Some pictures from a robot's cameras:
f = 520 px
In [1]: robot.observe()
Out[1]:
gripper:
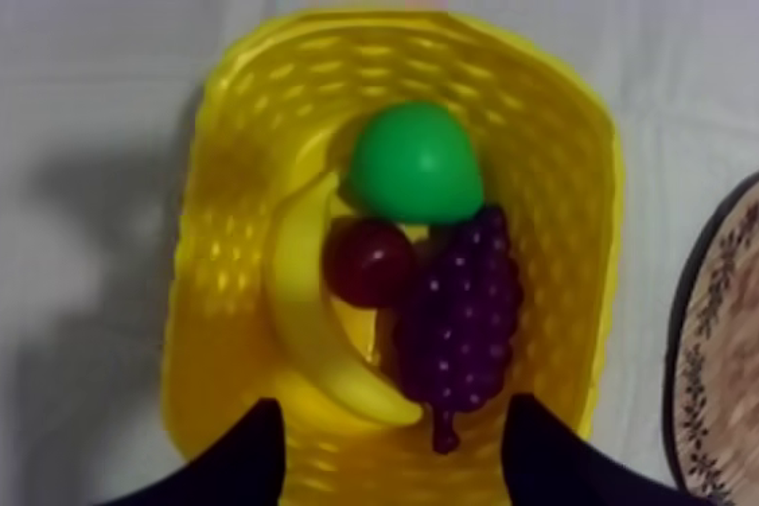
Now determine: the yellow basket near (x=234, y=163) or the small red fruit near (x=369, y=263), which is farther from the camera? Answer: small red fruit
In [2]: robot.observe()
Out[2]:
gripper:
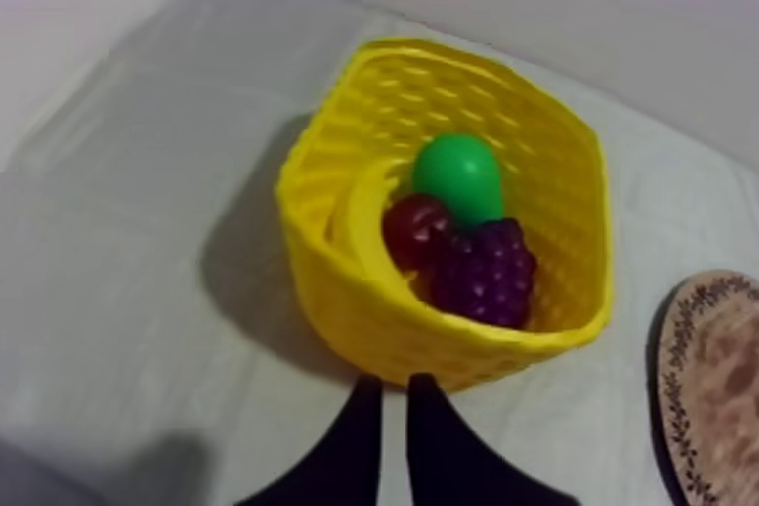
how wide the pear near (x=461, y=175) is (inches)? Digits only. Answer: 2.6
